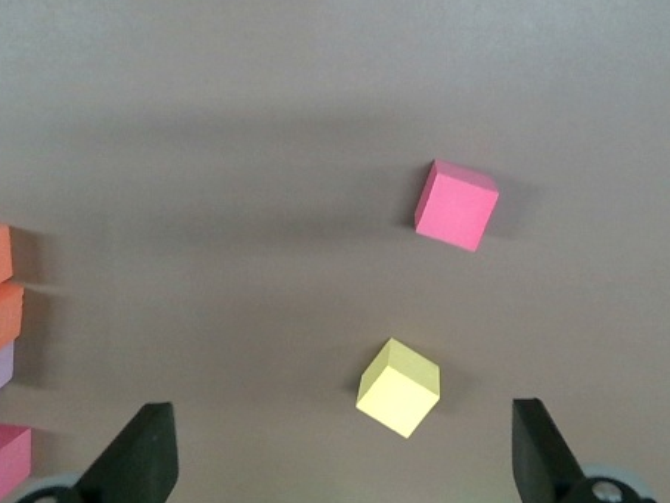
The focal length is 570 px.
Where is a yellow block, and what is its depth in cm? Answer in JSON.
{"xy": [400, 387], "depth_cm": 56.8}
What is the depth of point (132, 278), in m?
0.620
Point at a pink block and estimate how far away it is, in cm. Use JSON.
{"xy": [459, 195], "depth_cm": 51.3}
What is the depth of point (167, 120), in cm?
57.1
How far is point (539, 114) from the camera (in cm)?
54.6
